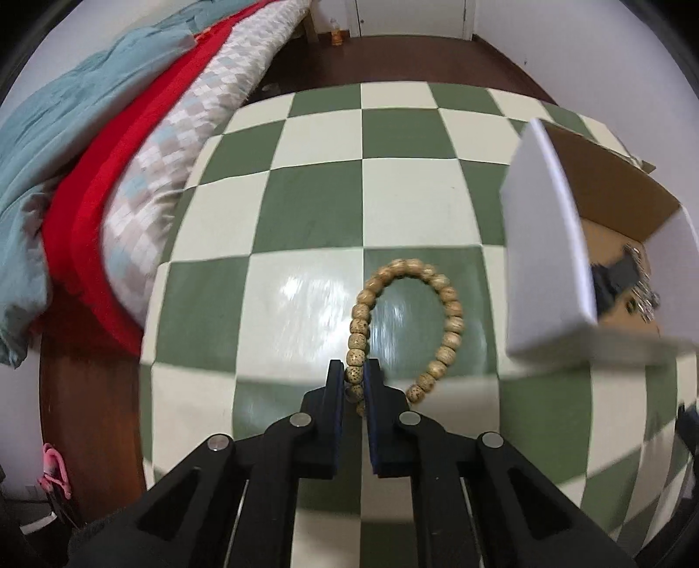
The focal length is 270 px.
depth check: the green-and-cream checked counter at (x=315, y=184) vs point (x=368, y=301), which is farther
green-and-cream checked counter at (x=315, y=184)

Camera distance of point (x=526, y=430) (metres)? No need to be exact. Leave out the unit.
0.12

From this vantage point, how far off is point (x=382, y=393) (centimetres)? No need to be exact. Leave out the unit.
9

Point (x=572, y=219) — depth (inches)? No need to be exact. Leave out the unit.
3

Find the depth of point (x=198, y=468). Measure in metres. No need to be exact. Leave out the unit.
0.05

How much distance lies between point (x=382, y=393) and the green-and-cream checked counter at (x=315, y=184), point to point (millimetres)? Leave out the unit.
157

